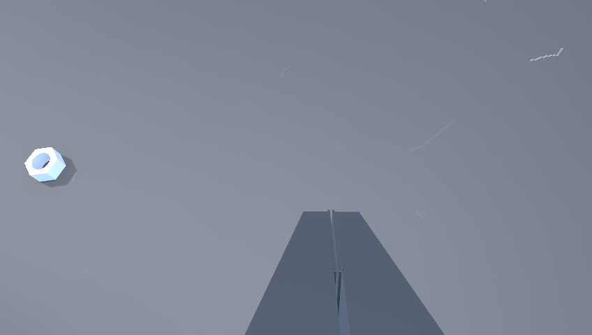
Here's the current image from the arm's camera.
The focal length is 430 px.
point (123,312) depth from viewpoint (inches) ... 7.9
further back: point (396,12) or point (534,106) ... point (396,12)
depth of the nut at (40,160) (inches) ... 9.5
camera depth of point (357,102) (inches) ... 9.4
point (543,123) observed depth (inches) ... 8.7
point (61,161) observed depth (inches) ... 9.4
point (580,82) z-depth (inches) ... 9.1
